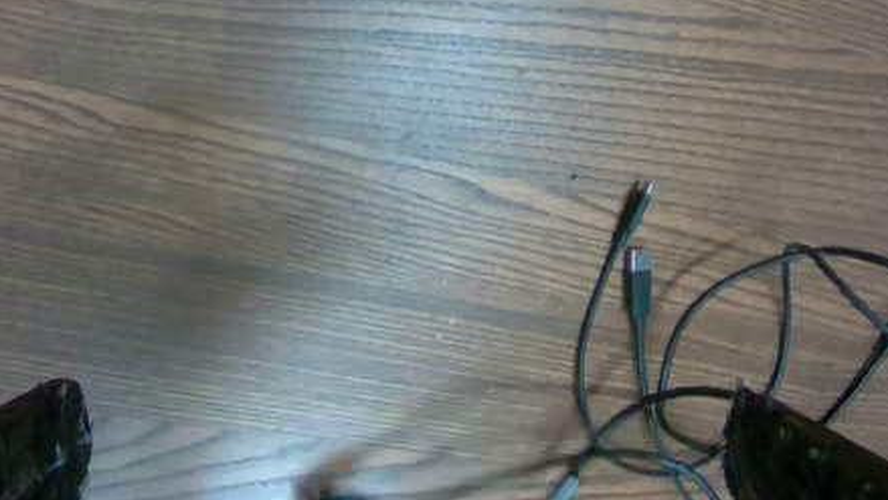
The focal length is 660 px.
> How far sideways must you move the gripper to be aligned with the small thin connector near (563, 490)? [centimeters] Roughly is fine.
right 9 centimeters
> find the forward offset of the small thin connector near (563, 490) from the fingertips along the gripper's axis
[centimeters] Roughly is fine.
21 centimeters
